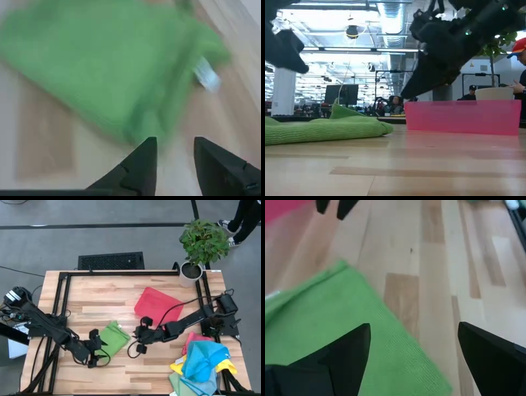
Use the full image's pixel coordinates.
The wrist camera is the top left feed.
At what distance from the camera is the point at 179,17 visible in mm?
246

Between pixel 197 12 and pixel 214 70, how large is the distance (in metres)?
0.090

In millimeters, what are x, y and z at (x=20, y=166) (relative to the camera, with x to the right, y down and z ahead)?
(-85, 54, 175)

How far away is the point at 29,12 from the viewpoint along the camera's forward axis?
0.257 meters

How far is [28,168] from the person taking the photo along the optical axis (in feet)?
0.569

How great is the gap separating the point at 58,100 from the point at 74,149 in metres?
0.052

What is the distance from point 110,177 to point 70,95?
0.444 ft

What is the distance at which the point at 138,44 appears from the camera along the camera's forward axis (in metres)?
0.219

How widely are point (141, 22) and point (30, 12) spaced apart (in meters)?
0.127

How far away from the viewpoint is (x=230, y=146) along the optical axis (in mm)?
170

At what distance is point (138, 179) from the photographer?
0.205 feet

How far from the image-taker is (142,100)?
189mm

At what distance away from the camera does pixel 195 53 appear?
216 millimetres

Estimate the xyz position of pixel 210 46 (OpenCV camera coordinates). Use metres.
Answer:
(0.085, -0.054, 0.220)

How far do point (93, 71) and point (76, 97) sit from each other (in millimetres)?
30

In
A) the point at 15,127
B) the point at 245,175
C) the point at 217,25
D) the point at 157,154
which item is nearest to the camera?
the point at 245,175

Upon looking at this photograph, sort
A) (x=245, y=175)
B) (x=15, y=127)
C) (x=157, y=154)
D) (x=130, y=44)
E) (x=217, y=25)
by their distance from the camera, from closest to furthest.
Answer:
(x=245, y=175), (x=157, y=154), (x=15, y=127), (x=130, y=44), (x=217, y=25)

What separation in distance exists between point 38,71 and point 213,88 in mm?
166

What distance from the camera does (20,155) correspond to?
18.0 centimetres

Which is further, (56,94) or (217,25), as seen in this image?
(217,25)

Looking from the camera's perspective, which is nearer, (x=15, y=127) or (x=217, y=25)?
(x=15, y=127)

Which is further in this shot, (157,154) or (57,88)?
(57,88)

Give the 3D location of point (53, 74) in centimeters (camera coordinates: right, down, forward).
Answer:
(-6.9, -2.1, 20.3)
